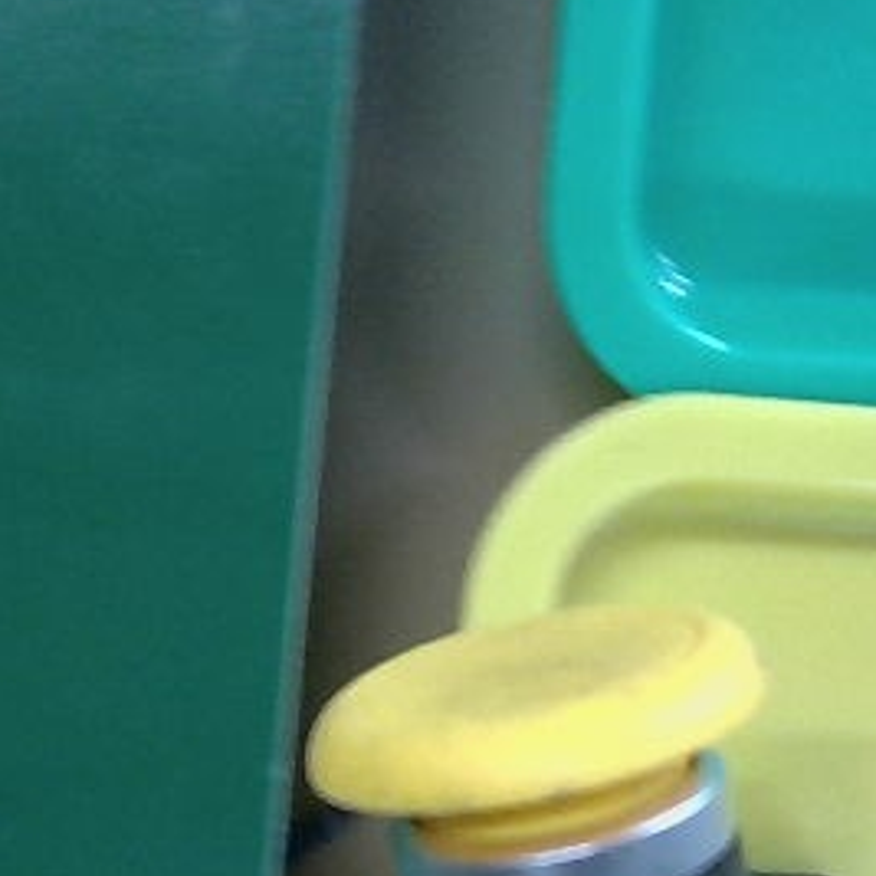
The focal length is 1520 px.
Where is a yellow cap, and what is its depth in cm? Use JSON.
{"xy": [490, 733], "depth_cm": 12.6}
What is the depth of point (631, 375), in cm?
23.9
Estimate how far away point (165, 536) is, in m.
0.19
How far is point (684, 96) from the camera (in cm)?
25.9
